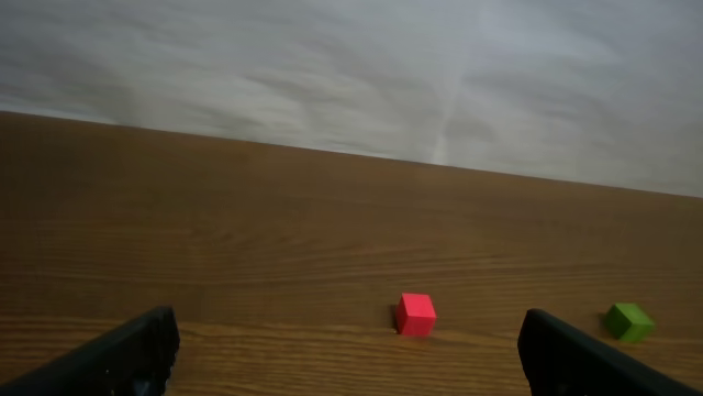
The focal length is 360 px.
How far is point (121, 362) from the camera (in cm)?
7.8
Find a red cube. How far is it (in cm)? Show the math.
Pixel: (415, 315)
Edges: (416, 294), (416, 336)
Size in pixels = 336 - 294 = 42 px
Actual size ~ 3.6 cm
Distance from the camera = focal length * actual size / size in pixels = 360 * 3.6 / 42 = 30.9 cm
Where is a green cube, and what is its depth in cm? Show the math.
Pixel: (628, 322)
Edges: (614, 336), (640, 309)
Size in pixels = sqrt((640 - 614)**2 + (336 - 309)**2) = 37 px
Actual size ~ 3.9 cm
Distance from the camera = focal length * actual size / size in pixels = 360 * 3.9 / 37 = 37.9 cm
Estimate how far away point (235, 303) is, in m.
0.315
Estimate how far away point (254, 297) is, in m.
0.325
